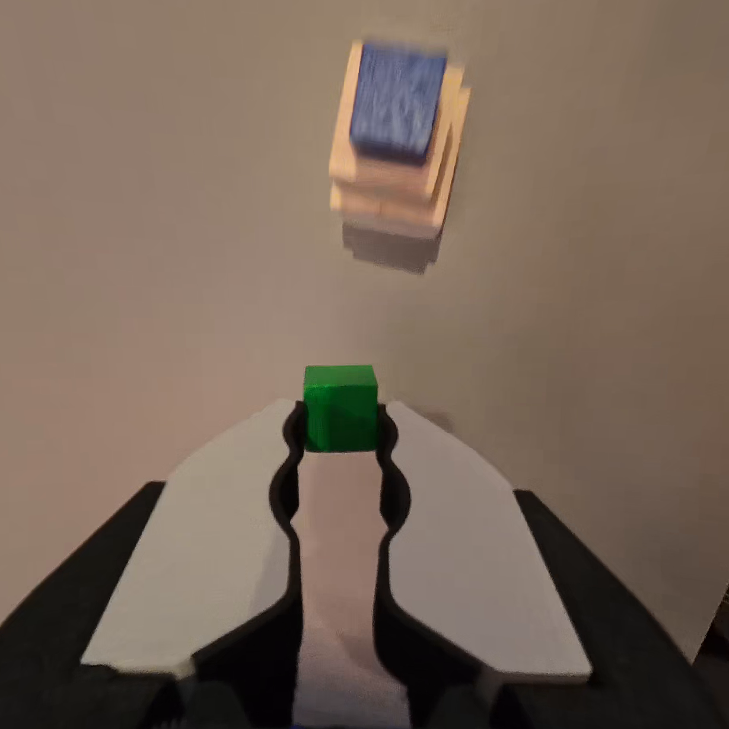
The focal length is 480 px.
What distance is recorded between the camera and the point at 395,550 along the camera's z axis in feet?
0.249

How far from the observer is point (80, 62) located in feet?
0.899

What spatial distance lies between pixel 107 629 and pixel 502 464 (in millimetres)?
256

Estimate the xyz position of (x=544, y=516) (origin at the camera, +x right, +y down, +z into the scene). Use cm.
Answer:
(3.3, 3.0, 8.6)

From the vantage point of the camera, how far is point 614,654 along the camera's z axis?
6.1 centimetres

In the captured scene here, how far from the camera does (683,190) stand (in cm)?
26.3

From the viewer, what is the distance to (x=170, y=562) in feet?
0.232

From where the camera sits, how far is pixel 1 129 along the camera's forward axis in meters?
0.281

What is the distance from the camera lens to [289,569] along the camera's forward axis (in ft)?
0.231

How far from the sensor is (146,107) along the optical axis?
0.275 meters

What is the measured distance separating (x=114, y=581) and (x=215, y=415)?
0.765ft

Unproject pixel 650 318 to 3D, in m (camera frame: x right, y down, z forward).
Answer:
(0.152, -0.018, 0.270)

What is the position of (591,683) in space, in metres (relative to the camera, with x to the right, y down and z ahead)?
(0.029, 0.042, 0.057)

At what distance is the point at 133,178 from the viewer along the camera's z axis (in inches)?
11.00
